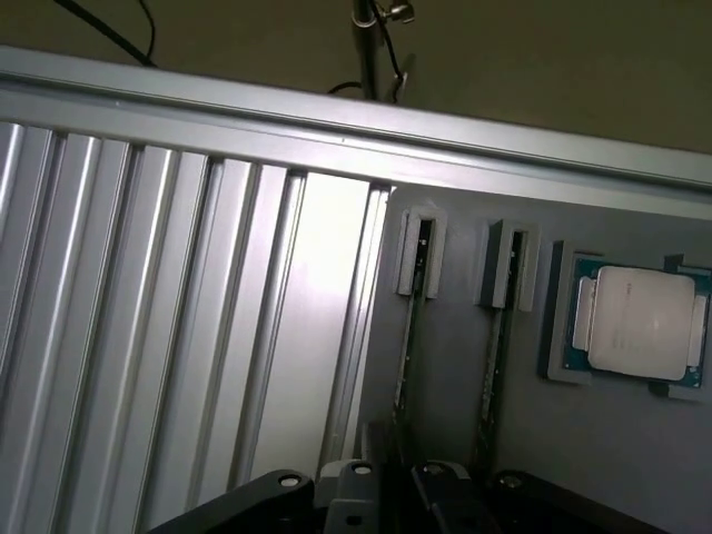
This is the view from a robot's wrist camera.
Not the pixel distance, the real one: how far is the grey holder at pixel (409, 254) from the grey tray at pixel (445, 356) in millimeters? About 50 millimetres, straight-line.
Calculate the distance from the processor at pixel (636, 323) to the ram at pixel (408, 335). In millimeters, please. Just about 89 millimetres.
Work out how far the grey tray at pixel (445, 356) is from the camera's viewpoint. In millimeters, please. 187 millimetres or so.
